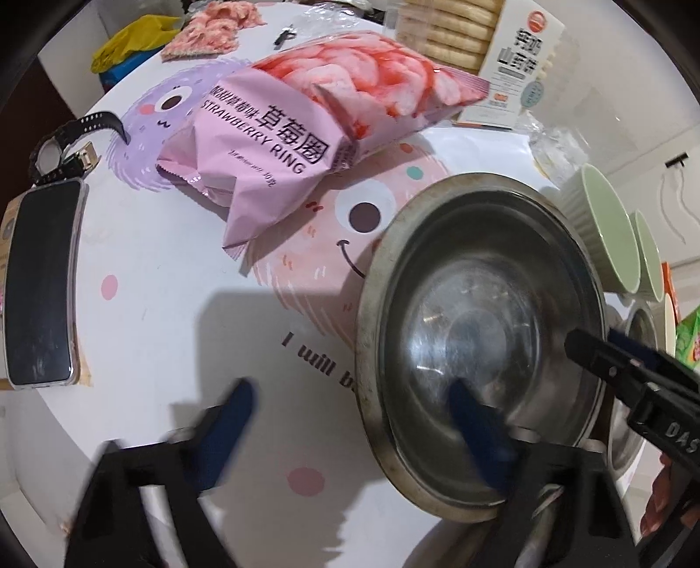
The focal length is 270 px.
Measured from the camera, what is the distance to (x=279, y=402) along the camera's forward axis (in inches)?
5.55

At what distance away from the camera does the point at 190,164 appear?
125mm

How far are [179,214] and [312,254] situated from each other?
0.095 m

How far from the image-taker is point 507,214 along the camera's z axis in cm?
13.5

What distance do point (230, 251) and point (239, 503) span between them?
158 millimetres

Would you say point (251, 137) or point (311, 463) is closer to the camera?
point (251, 137)

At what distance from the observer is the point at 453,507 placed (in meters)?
0.091

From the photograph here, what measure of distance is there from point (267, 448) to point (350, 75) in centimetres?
20.2

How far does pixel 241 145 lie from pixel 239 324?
9.5 centimetres

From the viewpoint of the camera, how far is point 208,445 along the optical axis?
0.230 feet

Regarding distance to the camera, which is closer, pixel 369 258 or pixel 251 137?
pixel 251 137

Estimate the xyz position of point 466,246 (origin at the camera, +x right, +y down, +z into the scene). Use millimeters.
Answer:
(69, -35, 149)

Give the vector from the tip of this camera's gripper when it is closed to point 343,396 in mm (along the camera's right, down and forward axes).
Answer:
(-4, 17, 17)

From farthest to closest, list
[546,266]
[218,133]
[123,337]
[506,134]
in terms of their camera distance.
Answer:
[506,134]
[546,266]
[123,337]
[218,133]

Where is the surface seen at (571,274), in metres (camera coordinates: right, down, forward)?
(0.151, -0.021, 0.139)

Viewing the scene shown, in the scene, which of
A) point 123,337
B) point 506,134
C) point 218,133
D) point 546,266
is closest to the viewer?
point 218,133

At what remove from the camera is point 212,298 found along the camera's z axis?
0.143 meters

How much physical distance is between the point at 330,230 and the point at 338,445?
12.8cm

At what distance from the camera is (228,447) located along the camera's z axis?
81 mm

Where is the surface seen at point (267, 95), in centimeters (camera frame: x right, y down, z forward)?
(-4.1, -10.3, 9.8)

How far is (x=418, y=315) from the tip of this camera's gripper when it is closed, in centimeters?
5.2

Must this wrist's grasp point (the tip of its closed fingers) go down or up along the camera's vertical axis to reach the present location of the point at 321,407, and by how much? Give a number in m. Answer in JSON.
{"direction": "down", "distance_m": 0.023}

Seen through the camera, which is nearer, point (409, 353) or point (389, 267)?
point (389, 267)

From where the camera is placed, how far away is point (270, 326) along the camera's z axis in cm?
14.7

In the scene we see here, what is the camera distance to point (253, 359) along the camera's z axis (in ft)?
0.467

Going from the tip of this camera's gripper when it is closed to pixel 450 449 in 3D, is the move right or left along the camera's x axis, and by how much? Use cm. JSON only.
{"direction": "right", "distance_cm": 5.5}

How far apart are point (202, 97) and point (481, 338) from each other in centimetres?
29.5
